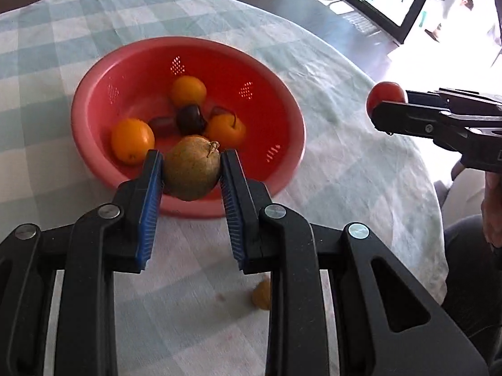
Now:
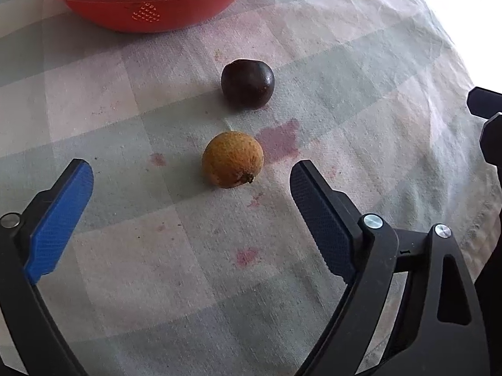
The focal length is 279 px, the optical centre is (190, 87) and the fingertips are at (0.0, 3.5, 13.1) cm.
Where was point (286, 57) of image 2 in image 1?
[293, 206]
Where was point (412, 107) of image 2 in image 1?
[379, 222]
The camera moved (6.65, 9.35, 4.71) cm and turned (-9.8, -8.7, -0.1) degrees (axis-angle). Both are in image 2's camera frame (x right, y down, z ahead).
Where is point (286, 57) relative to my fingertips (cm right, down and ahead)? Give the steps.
Same point in image 1: (293, 206)
Lens distortion: too large to triangulate
Depth ≈ 18.4 cm
Right of the camera ≈ 6.6 cm
Down from the camera ≈ -2.1 cm
Offset = (right, down, depth) − fingertips = (6.6, -2.1, 18.4) − (0.0, 3.5, 13.1) = (6.6, -5.6, 5.3) cm
Is that point where the fingertips would close? no
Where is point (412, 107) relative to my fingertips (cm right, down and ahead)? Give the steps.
Same point in image 1: (379, 222)
Lens distortion: too large to triangulate
Depth ≈ 16.2 cm
Right of the camera ≈ 16.9 cm
Down from the camera ≈ 1.5 cm
Offset = (right, down, depth) − fingertips = (16.9, 1.5, 16.2) − (0.0, 3.5, 13.1) = (16.9, -2.0, 3.1) cm
Is that point where the fingertips would close? no
